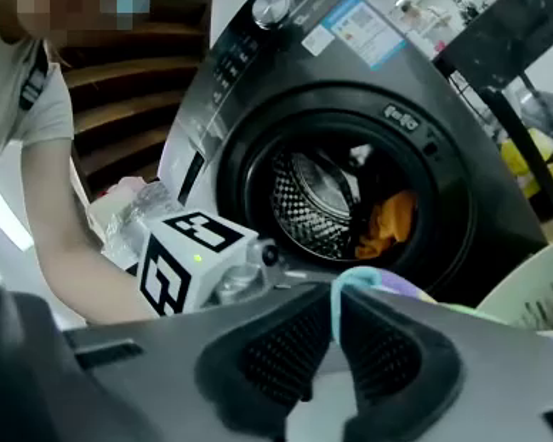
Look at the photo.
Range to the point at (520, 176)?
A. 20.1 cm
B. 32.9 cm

B.

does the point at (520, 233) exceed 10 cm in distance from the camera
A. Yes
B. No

A.

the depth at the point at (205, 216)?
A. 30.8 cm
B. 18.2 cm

B.

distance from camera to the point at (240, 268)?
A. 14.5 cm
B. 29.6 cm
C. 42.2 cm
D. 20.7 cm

A.

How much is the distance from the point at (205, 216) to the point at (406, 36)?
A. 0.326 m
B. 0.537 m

A.

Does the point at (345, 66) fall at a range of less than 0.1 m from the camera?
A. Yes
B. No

B.

